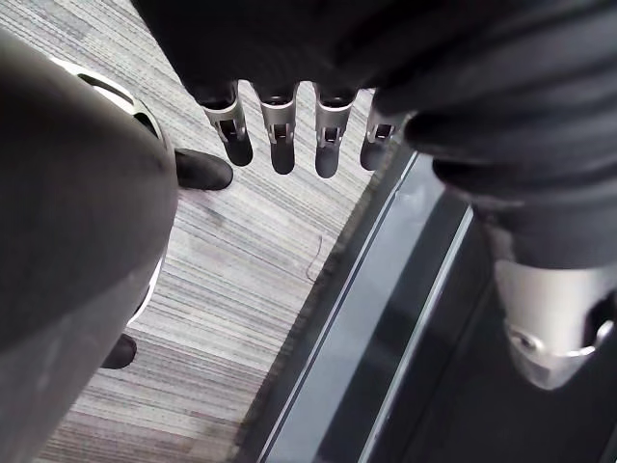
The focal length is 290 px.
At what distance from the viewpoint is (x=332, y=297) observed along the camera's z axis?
1.871 ft

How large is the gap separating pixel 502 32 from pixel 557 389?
2.028ft

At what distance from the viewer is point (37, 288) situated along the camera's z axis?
0.089m

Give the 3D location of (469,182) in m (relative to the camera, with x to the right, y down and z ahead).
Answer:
(0.036, -0.014, 0.071)

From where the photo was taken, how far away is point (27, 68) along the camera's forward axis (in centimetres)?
9.9

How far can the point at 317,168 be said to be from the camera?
0.176 m

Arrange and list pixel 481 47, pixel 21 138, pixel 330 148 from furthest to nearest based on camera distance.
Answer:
pixel 330 148, pixel 21 138, pixel 481 47

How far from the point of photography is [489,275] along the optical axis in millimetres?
666

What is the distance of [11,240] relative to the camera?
0.259ft

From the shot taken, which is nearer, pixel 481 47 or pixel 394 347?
pixel 481 47

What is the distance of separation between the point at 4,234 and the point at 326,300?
1.791 feet

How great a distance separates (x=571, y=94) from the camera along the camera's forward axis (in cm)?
4.9

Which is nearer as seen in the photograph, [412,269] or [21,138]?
[21,138]

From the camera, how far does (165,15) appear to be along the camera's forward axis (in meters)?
0.064

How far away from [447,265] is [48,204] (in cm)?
64.2

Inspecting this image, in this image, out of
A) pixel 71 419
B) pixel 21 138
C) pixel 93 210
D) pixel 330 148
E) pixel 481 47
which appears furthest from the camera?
pixel 71 419

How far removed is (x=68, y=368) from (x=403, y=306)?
550 mm

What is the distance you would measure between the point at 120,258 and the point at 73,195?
1.58 inches

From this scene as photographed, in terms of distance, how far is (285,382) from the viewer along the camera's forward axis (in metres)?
0.570

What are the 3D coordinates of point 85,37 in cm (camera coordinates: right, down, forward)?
(-36.9, -32.2, 46.0)

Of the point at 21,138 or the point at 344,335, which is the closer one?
the point at 21,138

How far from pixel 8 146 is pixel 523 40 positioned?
0.122m

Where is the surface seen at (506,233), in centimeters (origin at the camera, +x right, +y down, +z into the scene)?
(4.7, -0.2, 7.3)
